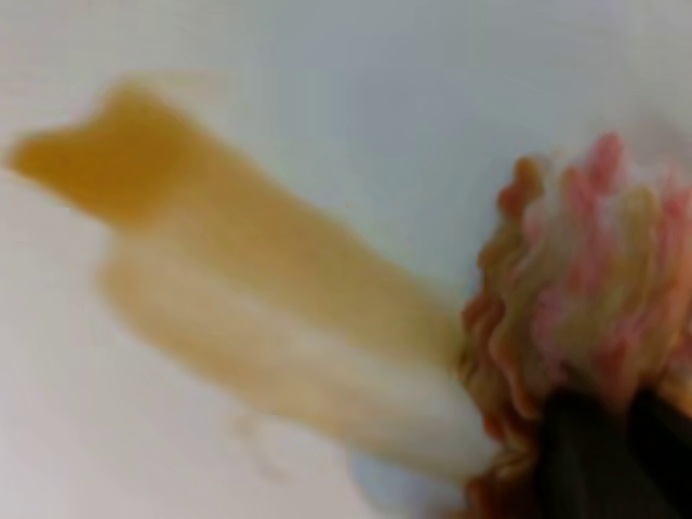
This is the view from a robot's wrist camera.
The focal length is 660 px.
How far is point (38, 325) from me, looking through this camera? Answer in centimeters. Around 11.9 centimeters.
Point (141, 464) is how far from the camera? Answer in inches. Around 4.8 inches.
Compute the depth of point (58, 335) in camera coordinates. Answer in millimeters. Around 122 millimeters.
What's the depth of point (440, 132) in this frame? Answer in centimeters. Around 11.4 centimeters.
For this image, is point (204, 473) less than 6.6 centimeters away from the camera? No.
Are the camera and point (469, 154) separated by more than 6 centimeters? Yes.
